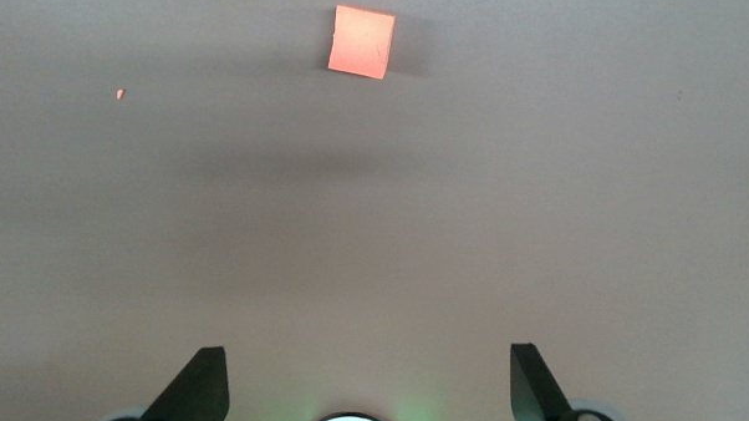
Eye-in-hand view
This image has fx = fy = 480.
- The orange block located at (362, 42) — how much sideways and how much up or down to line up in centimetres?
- left 2.5 centimeters, then up 15.5 centimeters
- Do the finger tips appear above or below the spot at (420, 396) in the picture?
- above
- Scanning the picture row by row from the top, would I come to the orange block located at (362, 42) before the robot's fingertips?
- yes
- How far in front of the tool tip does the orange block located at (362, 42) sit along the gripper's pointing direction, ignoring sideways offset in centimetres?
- about 33.8 centimeters
